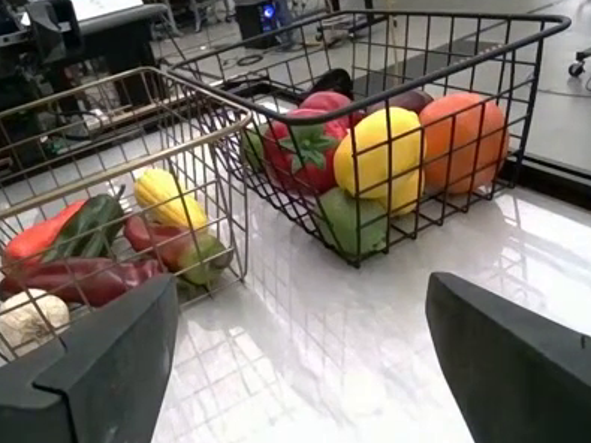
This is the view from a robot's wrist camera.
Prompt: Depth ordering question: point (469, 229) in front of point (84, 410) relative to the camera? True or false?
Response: false

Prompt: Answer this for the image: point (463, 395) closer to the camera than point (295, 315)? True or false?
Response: true

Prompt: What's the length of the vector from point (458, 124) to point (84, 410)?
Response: approximately 356 mm

